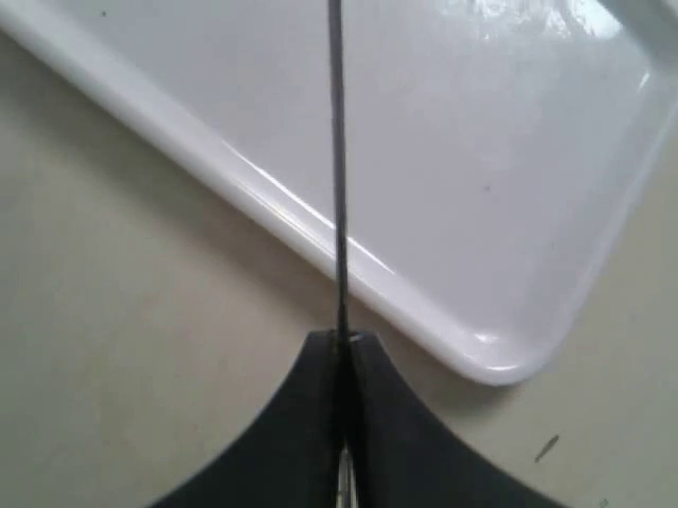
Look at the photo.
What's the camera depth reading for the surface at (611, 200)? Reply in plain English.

The surface at (611, 200) lies at roughly 221 millimetres from the camera.

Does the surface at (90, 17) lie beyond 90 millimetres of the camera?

Yes

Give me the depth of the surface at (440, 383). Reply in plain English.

The estimated depth of the surface at (440, 383) from the camera is 193 millimetres.

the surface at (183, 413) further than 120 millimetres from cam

Yes

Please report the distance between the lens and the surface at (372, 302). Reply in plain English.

The estimated depth of the surface at (372, 302) from the camera is 184 millimetres.

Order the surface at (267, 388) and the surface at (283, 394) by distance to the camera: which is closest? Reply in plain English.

In the depth comparison of the surface at (267, 388) and the surface at (283, 394), the closer one is the surface at (283, 394).

